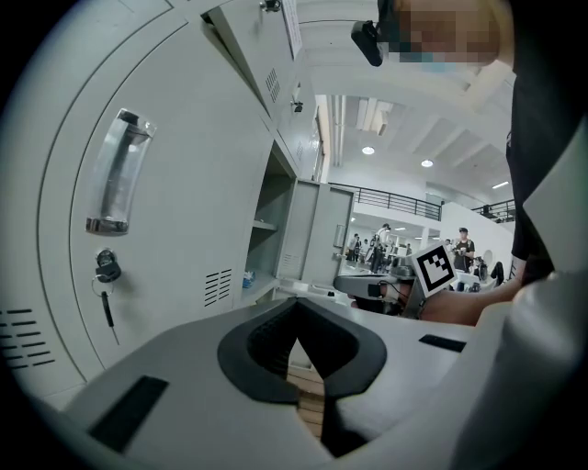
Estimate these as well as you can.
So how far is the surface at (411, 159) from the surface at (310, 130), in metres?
Estimated: 6.99 metres.

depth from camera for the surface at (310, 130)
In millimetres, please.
Looks like 594 millimetres.

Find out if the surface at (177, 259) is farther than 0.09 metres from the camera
Yep.

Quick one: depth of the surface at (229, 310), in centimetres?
I'd say 27 centimetres.

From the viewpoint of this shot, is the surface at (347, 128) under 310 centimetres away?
Nope.

